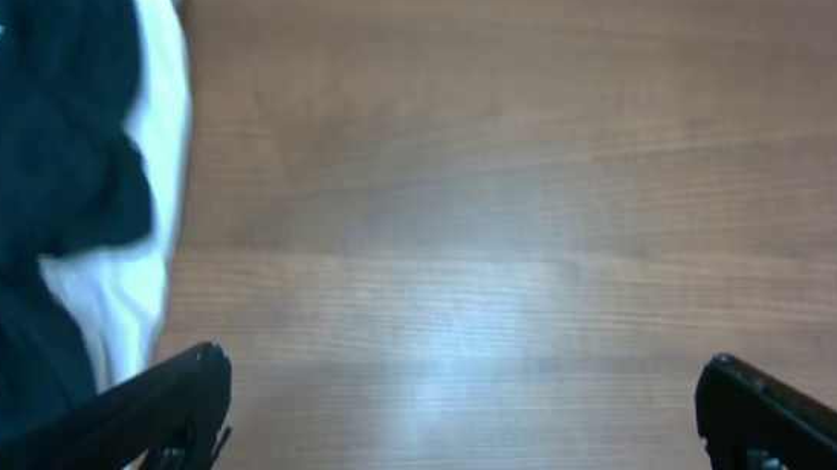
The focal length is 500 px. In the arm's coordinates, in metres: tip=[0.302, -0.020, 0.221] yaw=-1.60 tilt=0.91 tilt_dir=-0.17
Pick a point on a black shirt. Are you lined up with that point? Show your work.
Black shirt: pixel (48, 119)
Where the gripper would land if lowered straight down: (399, 412)
Error right in the picture ≈ -0.222 m
Error up in the picture ≈ 0.156 m
Picture right, in the arm's axes = (cos(yaw), sin(yaw)) = (cos(-1.60), sin(-1.60)) = (-0.029, -1.000)
Picture up, in the arm's axes = (-sin(yaw), cos(yaw)) = (1.000, -0.029)
Move = error right × picture right + error up × picture up = -0.222 × (-0.029, -1.000) + 0.156 × (1.000, -0.029) = (0.162, 0.217) m
Goal = tip + move = (0.302, -0.020) + (0.162, 0.217) = (0.464, 0.197) m
Distance to move = √(0.162² + 0.217²) = 0.271 m
Lined up (within 0.02 m)? 0.271 ≥ 0.02, so no
